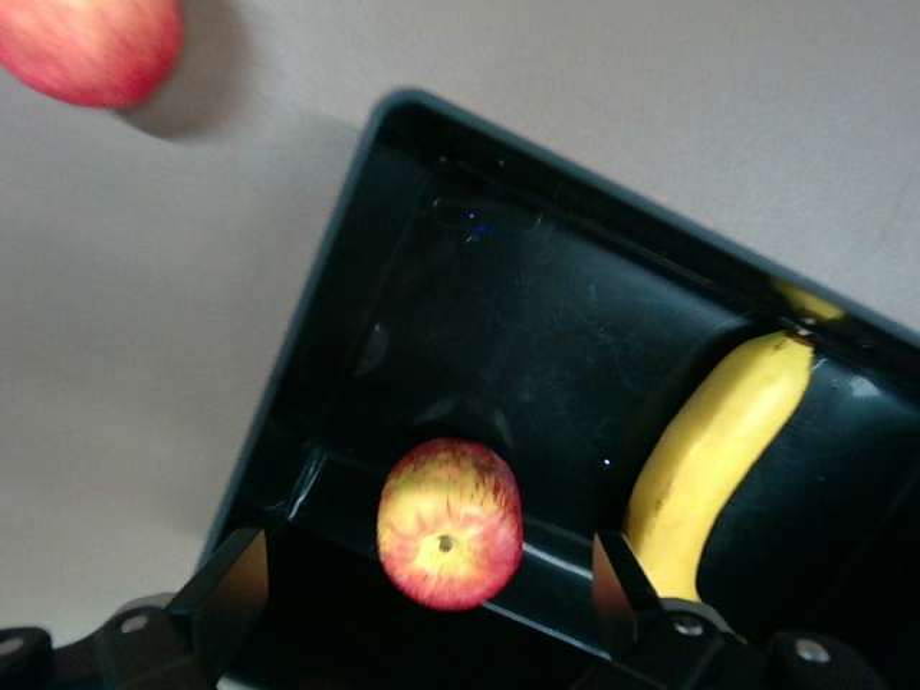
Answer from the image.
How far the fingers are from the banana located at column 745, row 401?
Around 16.9 centimeters, I'd say.

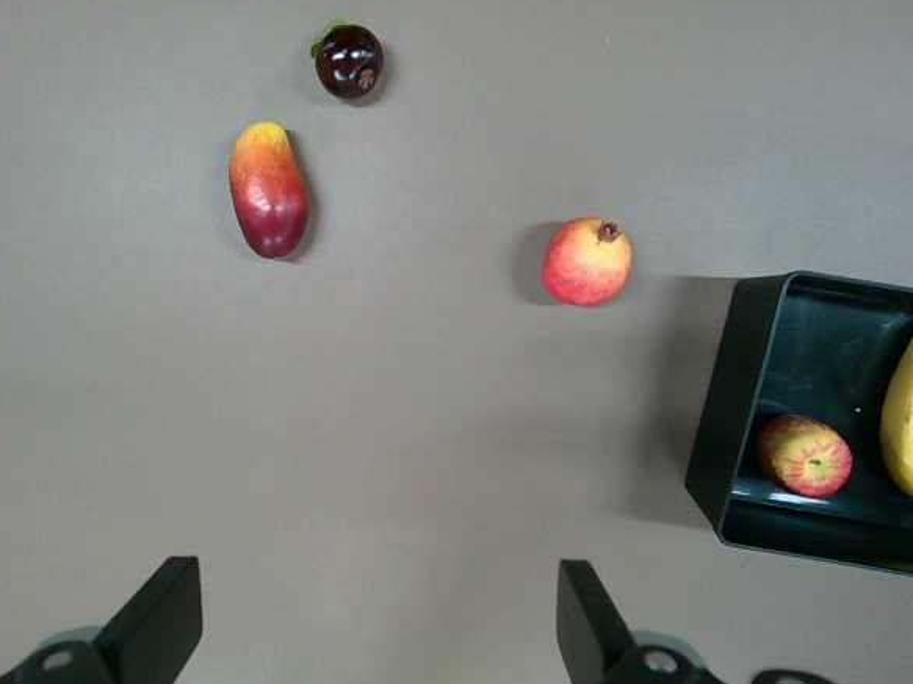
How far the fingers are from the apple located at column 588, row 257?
Around 41.3 centimeters, I'd say.

